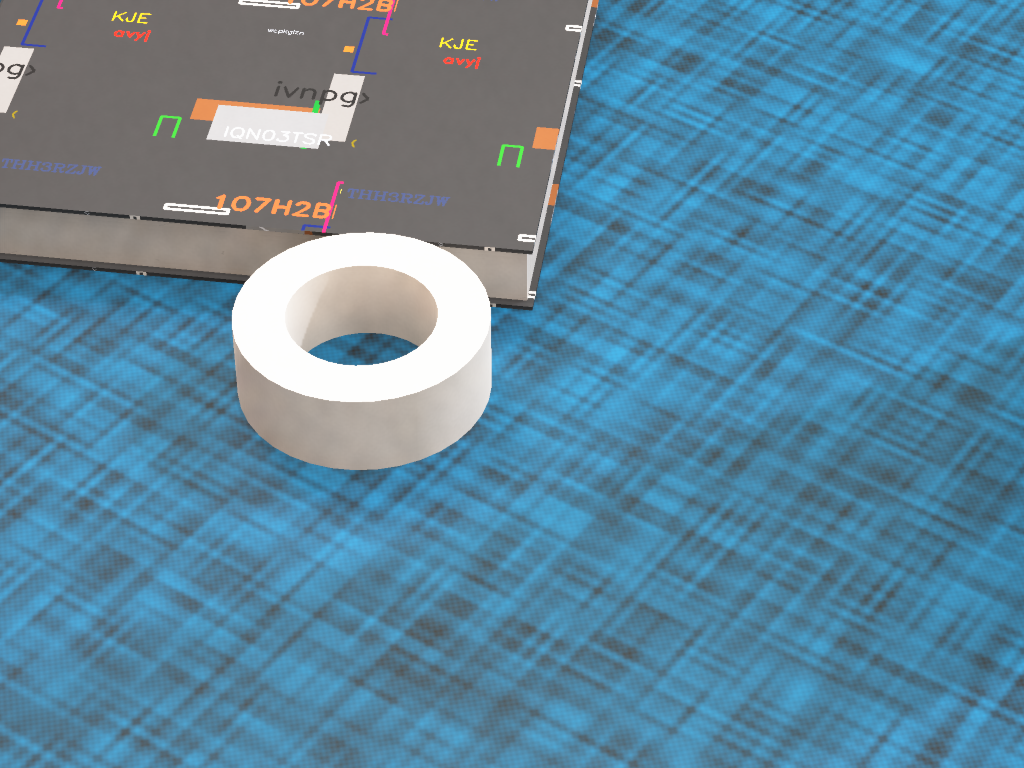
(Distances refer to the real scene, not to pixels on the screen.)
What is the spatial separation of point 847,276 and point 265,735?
0.180 meters

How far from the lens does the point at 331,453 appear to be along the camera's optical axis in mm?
627

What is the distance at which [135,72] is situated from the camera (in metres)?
0.703

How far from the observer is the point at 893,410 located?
64.2 centimetres

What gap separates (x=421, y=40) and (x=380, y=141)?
3.9 cm

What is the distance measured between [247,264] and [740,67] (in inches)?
5.40

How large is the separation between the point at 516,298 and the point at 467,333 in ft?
0.124

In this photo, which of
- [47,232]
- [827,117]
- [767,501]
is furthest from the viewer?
[827,117]

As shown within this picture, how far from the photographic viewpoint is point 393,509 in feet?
2.035

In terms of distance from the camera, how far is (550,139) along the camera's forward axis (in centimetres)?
68.4

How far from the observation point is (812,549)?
24.07 inches

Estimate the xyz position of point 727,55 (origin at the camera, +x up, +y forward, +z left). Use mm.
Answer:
(79, 735, -52)

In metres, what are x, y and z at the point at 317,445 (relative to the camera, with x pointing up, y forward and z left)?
(-0.013, 0.626, 0.040)

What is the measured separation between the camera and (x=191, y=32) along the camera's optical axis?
715 millimetres

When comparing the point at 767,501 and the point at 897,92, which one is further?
the point at 897,92

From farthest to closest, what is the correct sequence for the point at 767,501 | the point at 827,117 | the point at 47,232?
the point at 827,117 → the point at 47,232 → the point at 767,501

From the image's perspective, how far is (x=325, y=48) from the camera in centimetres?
71.0

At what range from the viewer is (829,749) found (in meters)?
0.572

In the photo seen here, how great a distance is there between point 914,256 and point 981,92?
64 mm

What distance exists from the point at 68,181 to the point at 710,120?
152 mm

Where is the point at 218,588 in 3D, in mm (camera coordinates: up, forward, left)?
(-40, 604, 58)

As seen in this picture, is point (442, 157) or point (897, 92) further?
point (897, 92)

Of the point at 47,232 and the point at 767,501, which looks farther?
the point at 47,232
